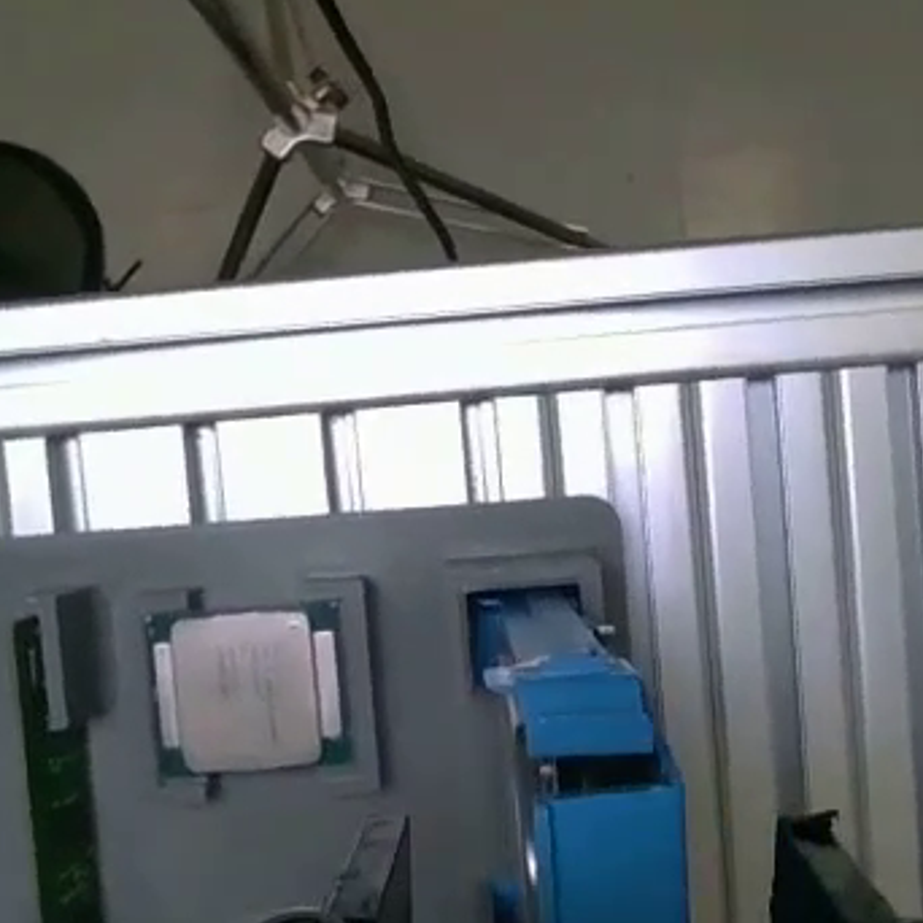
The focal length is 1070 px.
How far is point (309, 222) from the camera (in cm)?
103.1
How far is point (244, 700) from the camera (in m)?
0.281
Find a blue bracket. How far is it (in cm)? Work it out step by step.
Position in the image: (605, 816)
Opposite edges: (532, 796), (672, 766)
Size in pixels = √((672 - 532)² + (796 - 766)²) = 143 px
Real size ≈ 2.0 cm
Depth = focal length × real size / size in pixels = 1070 × 2.0 / 143 = 15.0 cm
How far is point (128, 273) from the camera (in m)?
1.102
